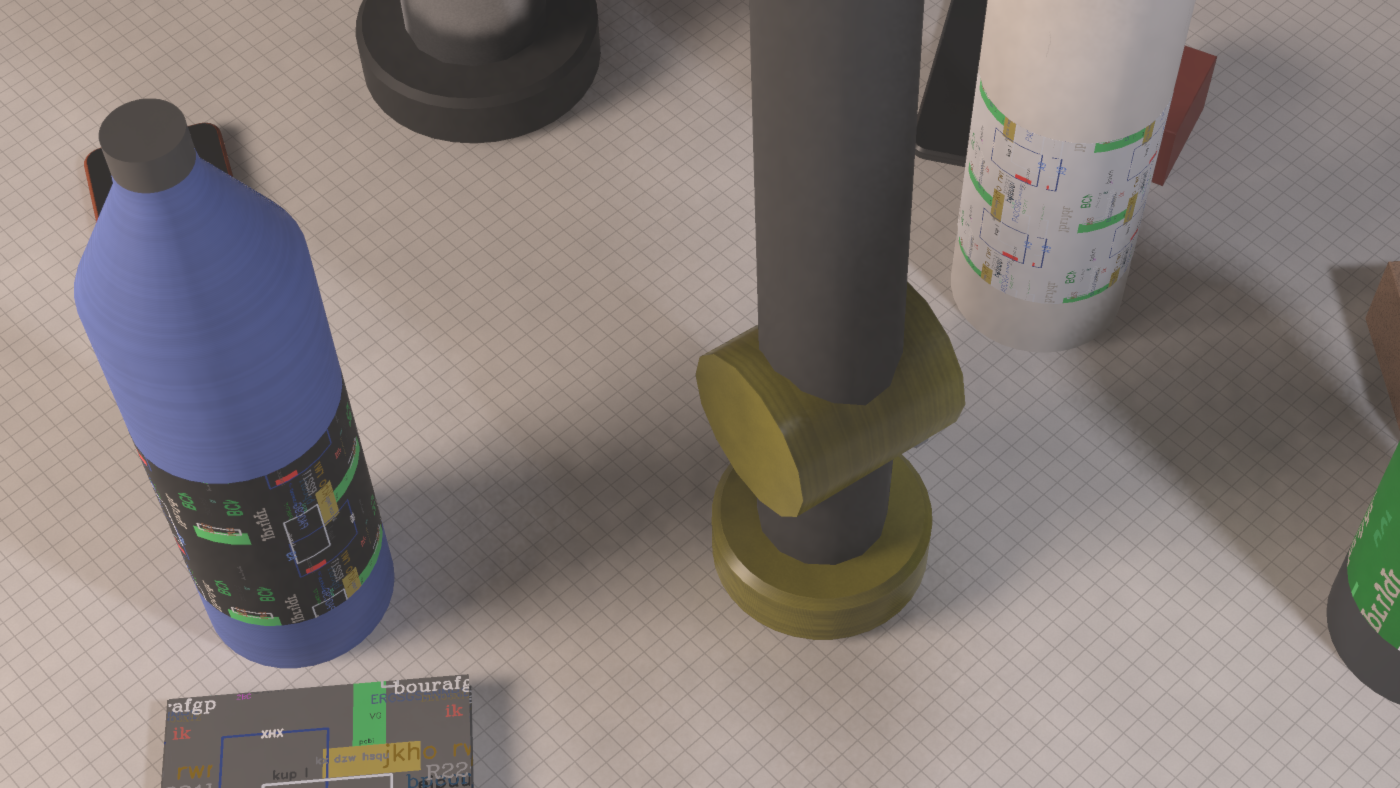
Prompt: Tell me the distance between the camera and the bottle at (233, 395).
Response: 76.3 centimeters.

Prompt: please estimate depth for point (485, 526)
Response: 97.5 centimeters.

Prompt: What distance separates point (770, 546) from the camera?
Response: 92.5 centimeters.

